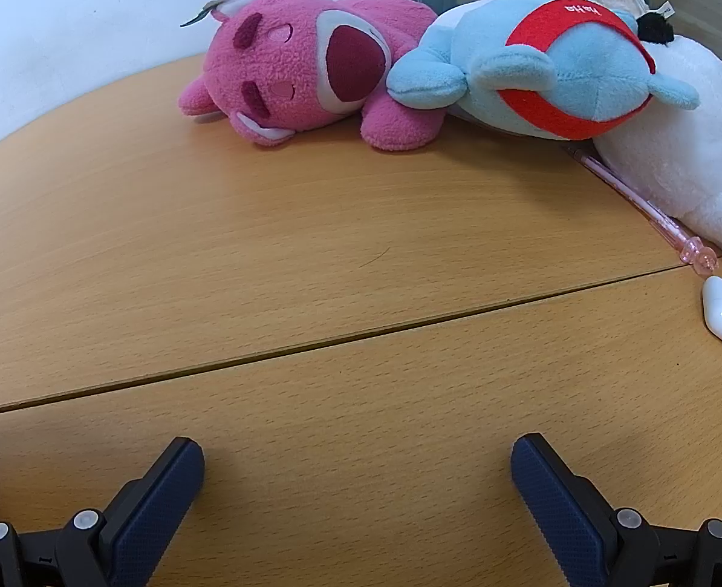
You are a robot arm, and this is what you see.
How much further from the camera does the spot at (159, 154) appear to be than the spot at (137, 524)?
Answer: About 193 millimetres
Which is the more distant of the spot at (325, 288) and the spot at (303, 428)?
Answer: The spot at (325, 288)
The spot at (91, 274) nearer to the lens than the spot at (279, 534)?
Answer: No
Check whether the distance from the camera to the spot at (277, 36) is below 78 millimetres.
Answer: No
